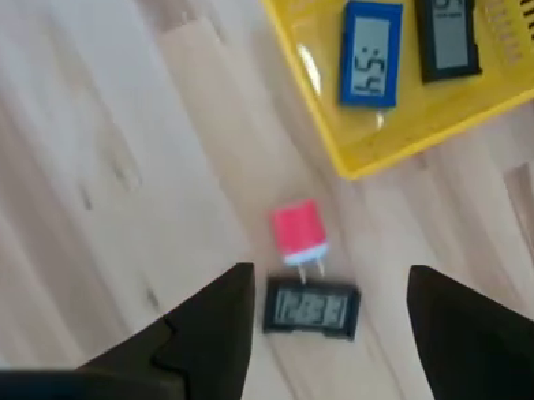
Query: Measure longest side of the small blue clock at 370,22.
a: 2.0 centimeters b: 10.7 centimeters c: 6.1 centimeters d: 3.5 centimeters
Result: c
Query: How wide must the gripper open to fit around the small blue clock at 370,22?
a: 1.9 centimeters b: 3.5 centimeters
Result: b
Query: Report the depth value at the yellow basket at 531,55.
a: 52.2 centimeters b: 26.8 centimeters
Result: b
